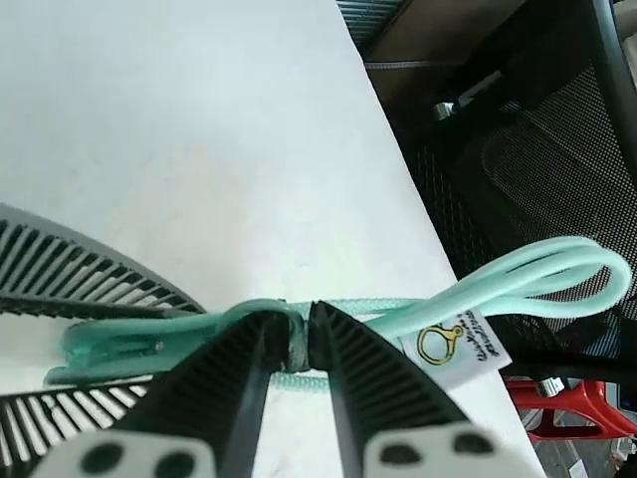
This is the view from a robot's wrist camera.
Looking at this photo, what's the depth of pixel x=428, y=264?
Roughly 18.7 inches from the viewpoint.
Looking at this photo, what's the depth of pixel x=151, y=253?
Roughly 12.7 inches from the viewpoint.
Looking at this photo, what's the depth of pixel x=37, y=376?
Roughly 10.4 inches from the viewpoint.
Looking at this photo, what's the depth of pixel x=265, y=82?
Roughly 16.4 inches from the viewpoint.
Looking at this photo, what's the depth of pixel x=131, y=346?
Roughly 6.9 inches from the viewpoint.
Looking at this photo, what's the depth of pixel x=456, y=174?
Roughly 27.4 inches from the viewpoint.
